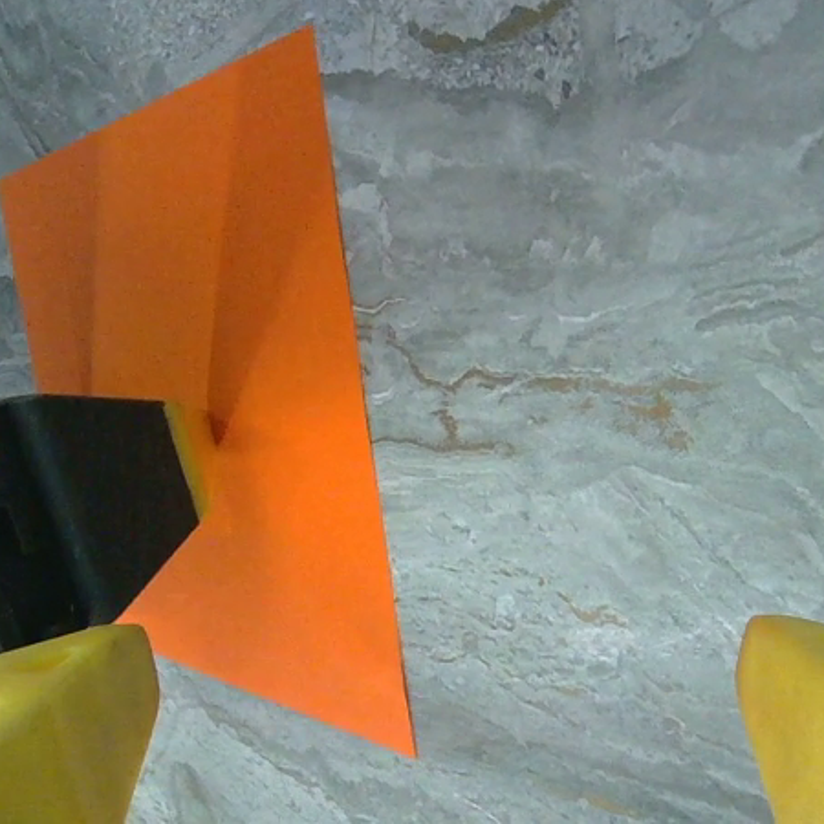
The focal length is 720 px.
Query: The orange paper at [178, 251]: how far in front of the fingers, along the direction the hand points (cm)?
Result: 15.1
Query: Is moving up or moving down in the wrist cam view what aims the gripper at the orange paper?
Result: up
Query: how far left or right do the fingers have to go to be in line with the orange paper
I need it in cm.
Result: left: 8.2
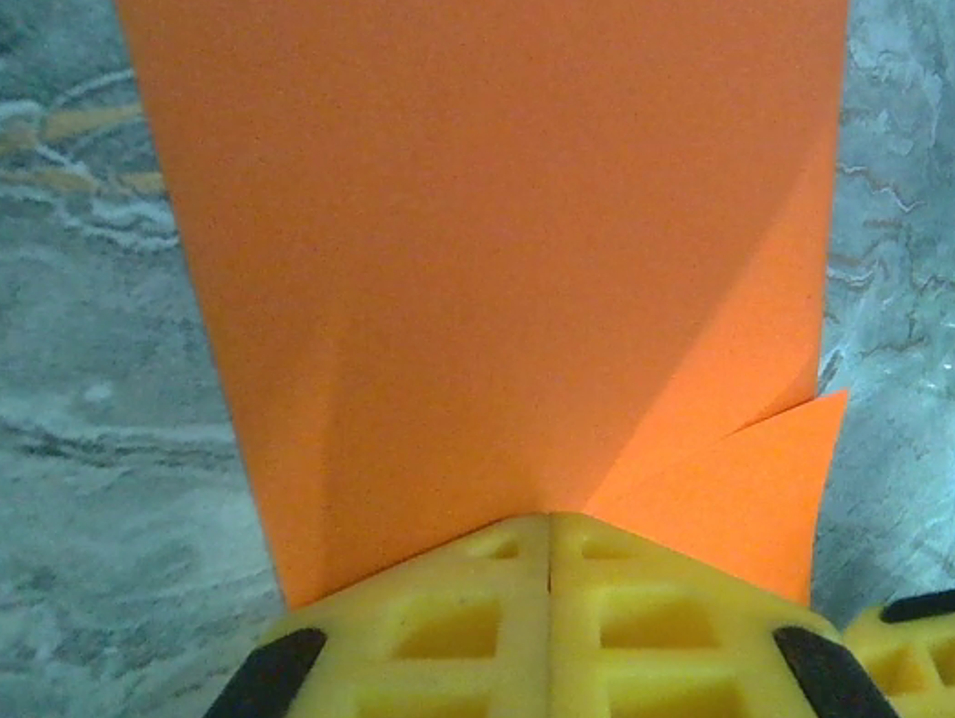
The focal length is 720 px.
Query: The orange sheet at [494, 105]: how far in front of the fingers, along the direction the hand points (cm)?
Result: 0.6
Query: Is moving up or moving down in the wrist cam view what aims the gripper at the orange sheet at [494, 105]?
Result: up
Query: how far left or right do the fingers have to go to be in line with the orange sheet at [494, 105]
I need it in cm.
Result: left: 0.5
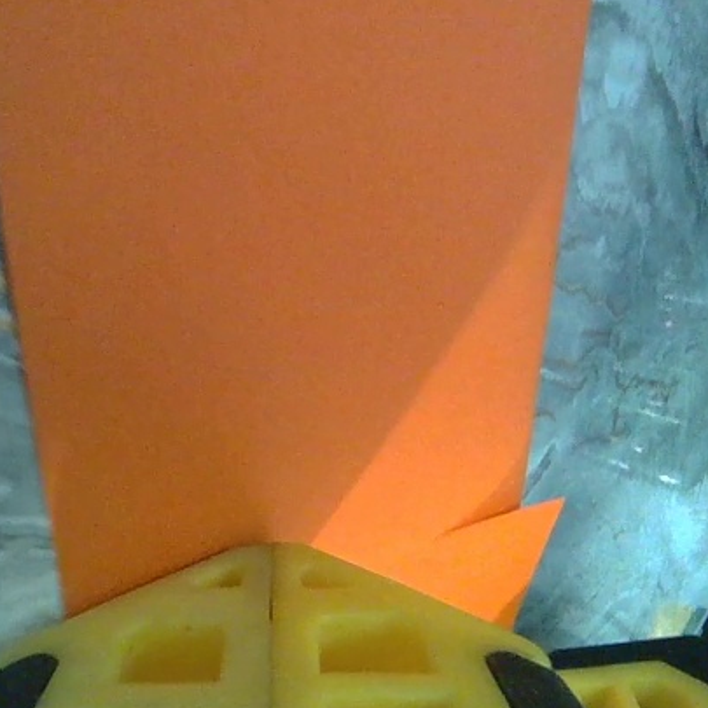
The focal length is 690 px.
Query: The orange sheet at [280, 124]: how far in front of the fingers, along the direction the hand points (cm)?
Result: 1.4
Query: Is moving up or moving down in the wrist cam view what aims the gripper at the orange sheet at [280, 124]?
Result: up
